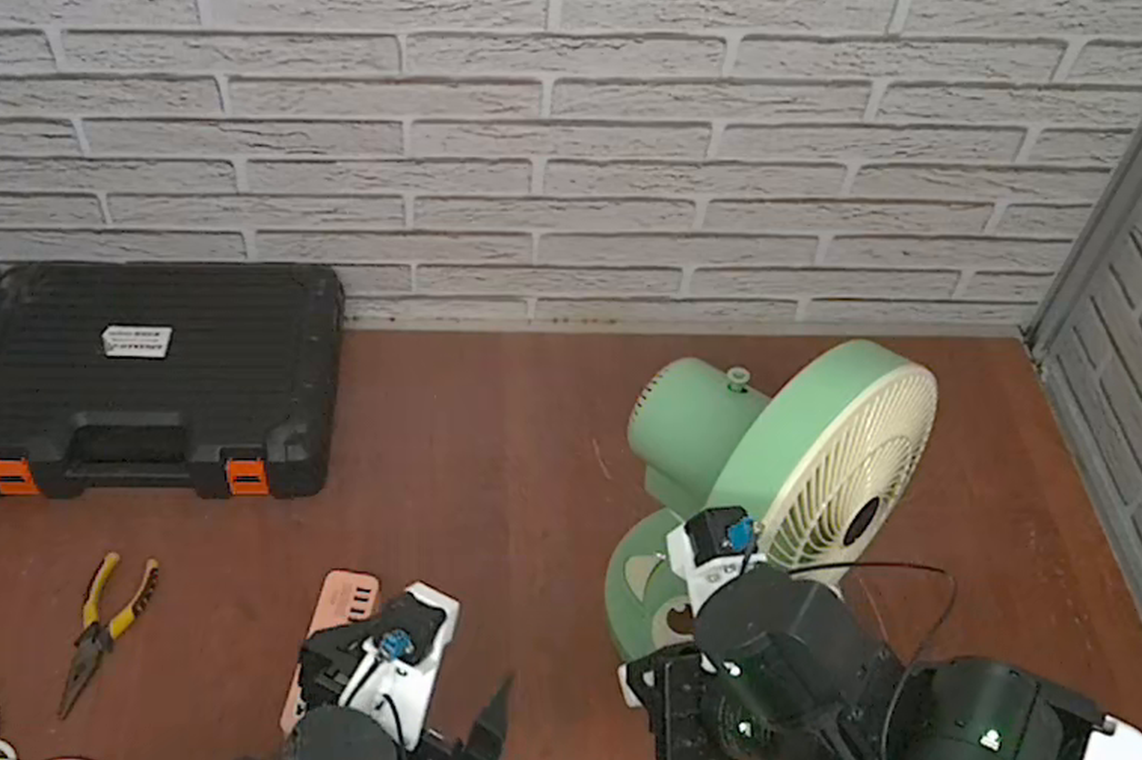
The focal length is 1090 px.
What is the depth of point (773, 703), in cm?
52.4
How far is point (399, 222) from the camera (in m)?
1.158
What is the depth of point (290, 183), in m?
1.112
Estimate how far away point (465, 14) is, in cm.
97.6
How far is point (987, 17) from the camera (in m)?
0.976
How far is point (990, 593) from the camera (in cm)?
102.5
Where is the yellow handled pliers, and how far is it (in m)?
(95, 637), 0.975 m
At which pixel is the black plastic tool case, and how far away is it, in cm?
(147, 374), 109.5 cm
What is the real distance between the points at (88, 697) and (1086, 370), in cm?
108.0
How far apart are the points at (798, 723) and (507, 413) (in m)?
0.653
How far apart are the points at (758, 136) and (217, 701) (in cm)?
74.1
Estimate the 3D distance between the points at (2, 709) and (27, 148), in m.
0.541
